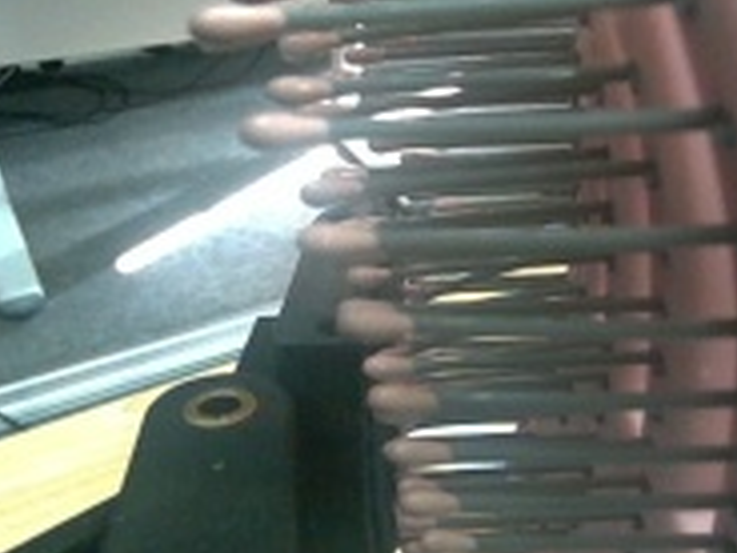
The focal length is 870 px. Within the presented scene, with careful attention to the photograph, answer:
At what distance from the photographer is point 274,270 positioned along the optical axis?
1.550m

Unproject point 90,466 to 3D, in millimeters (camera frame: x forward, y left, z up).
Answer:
(451, 139, -95)

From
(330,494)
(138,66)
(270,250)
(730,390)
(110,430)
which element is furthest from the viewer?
(138,66)

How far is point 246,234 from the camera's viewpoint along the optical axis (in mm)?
1628

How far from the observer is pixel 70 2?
1563 millimetres

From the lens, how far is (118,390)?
51.74 inches

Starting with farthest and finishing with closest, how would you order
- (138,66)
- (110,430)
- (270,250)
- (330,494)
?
1. (138,66)
2. (270,250)
3. (110,430)
4. (330,494)

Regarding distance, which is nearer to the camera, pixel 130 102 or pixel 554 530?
pixel 554 530

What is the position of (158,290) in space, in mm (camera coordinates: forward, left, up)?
(1489, 349, -22)

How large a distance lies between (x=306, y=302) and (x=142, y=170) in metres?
1.753

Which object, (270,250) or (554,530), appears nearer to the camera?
(554,530)

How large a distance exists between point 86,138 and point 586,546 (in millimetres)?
1901

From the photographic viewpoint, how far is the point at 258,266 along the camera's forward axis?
61.18 inches

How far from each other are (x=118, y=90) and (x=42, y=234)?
0.554 metres

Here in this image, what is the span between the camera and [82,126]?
1.883 m

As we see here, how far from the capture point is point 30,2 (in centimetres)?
153.0

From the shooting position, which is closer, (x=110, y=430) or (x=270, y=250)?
(x=110, y=430)

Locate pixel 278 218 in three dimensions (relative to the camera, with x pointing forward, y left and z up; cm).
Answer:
(167.1, 16.9, 11.1)

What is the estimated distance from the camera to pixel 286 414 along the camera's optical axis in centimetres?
7.6

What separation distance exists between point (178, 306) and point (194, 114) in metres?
0.648

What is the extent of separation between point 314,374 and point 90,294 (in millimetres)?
1462

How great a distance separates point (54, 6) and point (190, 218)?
1.445 feet

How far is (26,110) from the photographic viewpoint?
1.924 m
